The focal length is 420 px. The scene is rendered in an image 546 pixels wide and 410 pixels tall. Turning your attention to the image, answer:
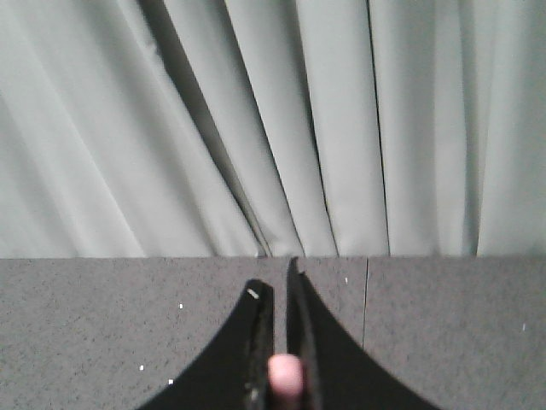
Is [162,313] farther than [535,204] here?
Yes

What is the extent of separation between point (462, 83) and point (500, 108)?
47 mm

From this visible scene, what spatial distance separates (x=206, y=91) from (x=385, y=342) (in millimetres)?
347

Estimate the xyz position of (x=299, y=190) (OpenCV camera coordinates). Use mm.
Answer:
(39, -6, 554)

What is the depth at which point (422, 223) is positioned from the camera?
1.797 ft

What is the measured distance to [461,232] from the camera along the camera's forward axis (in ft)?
1.777

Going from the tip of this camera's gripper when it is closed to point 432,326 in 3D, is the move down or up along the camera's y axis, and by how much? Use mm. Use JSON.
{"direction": "down", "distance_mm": 111}

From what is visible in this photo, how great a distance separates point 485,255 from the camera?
1.777ft

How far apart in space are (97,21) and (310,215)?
13.78 inches

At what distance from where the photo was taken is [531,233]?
516mm

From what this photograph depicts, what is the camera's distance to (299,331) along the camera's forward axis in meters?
0.084

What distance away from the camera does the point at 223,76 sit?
48.7 cm

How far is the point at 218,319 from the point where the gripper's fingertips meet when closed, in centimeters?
43.9

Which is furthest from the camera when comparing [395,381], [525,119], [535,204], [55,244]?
[55,244]

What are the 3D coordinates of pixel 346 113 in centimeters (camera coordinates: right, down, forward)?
(8.8, -9.4, 48.4)

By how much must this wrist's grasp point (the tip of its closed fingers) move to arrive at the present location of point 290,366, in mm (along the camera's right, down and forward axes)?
(1, 0, -37)

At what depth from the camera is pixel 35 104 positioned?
593 millimetres

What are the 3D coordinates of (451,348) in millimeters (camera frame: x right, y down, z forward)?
(185, 157, 432)

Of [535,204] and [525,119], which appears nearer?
[525,119]

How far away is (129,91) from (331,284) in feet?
1.168

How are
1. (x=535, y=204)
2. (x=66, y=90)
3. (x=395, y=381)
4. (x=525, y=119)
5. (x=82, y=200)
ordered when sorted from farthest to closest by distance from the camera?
1. (x=82, y=200)
2. (x=66, y=90)
3. (x=535, y=204)
4. (x=525, y=119)
5. (x=395, y=381)

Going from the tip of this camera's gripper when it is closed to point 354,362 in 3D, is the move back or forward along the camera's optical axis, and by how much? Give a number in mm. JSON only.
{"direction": "back", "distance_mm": 44}

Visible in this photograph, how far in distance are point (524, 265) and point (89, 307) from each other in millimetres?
576

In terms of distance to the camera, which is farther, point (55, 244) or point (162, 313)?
point (55, 244)

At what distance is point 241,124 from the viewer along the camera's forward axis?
517mm

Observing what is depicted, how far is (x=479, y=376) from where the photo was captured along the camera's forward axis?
0.402 metres

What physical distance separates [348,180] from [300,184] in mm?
62
